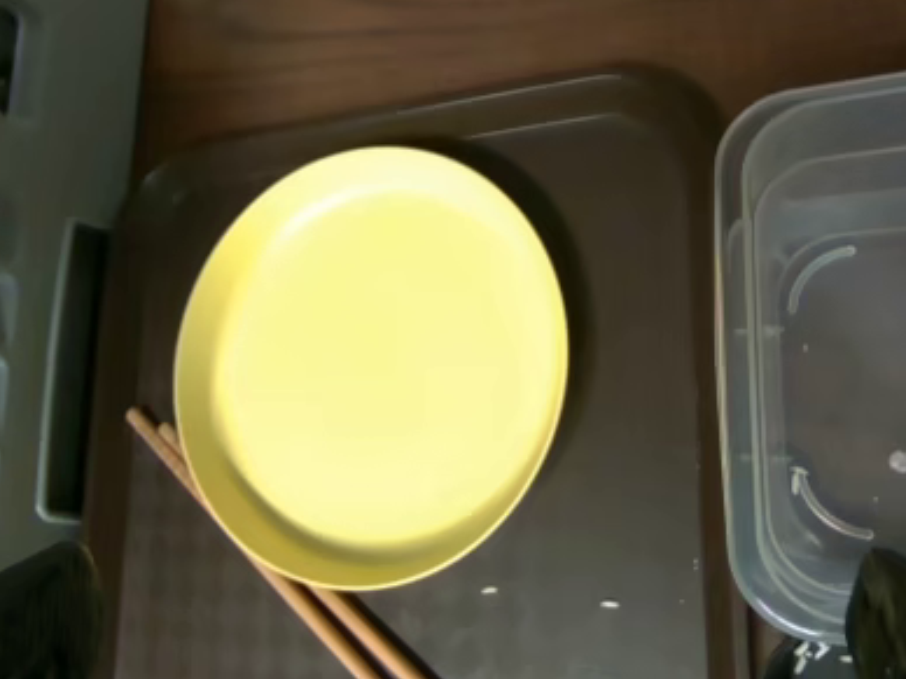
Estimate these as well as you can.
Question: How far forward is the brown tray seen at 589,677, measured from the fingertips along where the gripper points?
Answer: around 0.129 m

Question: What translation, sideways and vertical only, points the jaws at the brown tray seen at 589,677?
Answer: right 0.045 m, down 0.159 m

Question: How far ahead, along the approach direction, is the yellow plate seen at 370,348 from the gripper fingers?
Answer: around 0.228 m

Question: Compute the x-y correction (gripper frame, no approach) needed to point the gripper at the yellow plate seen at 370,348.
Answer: left 0.043 m, down 0.073 m

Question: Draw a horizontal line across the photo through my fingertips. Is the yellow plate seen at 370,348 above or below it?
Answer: above

